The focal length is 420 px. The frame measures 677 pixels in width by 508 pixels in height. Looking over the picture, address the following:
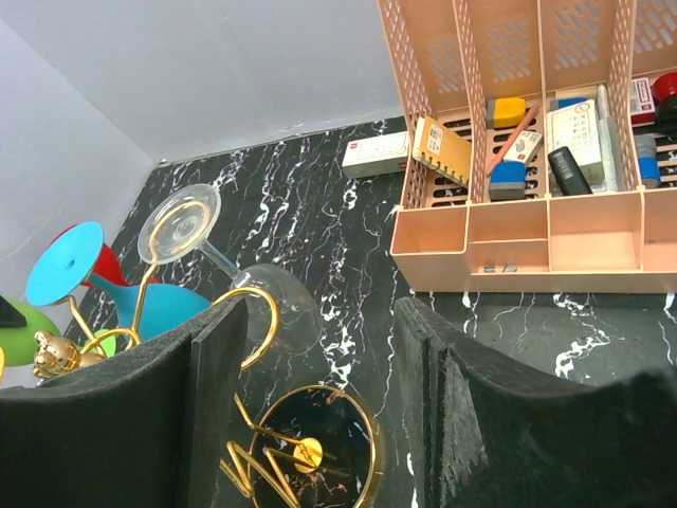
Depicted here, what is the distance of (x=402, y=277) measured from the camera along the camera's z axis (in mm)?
548

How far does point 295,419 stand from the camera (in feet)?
1.578

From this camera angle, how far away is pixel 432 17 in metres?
0.534

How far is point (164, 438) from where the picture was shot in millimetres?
76

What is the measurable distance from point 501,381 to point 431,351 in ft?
0.081

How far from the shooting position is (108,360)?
0.284 ft

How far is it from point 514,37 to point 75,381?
0.623 metres

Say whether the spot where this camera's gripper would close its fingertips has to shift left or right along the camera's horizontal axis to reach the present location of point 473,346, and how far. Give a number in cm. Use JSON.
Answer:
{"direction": "right", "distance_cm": 3.9}

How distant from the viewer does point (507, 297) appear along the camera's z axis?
476mm

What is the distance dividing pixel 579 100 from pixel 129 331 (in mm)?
594

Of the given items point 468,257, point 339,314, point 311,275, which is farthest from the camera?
point 311,275

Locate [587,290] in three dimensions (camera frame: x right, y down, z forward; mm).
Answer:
(263, 34, 437)

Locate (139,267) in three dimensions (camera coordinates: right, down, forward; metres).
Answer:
(-0.390, 0.018, 0.807)

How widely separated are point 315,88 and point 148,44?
315mm

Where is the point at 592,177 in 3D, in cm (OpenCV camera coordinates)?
(29.0, -9.2, 47.1)

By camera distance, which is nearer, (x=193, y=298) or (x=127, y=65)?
(x=193, y=298)

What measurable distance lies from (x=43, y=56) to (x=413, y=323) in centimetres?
101.9

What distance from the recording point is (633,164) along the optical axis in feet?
1.363

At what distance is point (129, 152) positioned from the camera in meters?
0.980

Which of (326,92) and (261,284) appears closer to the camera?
(261,284)

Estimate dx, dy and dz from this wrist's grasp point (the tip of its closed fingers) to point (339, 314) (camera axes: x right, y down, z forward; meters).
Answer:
(0.008, 0.059, 0.409)

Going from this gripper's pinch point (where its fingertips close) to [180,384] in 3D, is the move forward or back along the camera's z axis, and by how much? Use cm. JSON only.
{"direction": "back", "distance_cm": 6.5}

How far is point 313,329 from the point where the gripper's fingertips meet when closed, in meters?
0.246

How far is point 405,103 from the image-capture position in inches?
20.89

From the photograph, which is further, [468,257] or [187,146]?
[187,146]

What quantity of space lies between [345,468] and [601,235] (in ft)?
1.194

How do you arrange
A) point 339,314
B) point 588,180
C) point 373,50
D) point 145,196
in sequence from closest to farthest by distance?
point 588,180 < point 339,314 < point 373,50 < point 145,196
